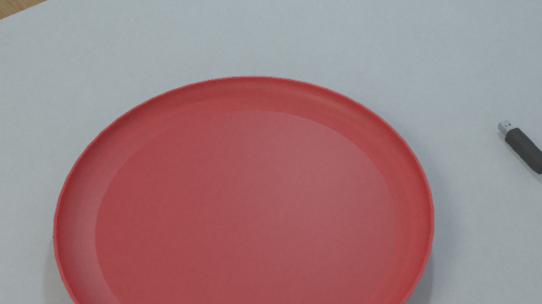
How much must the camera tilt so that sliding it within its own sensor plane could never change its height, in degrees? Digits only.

44

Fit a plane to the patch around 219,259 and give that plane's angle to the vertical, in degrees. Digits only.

90

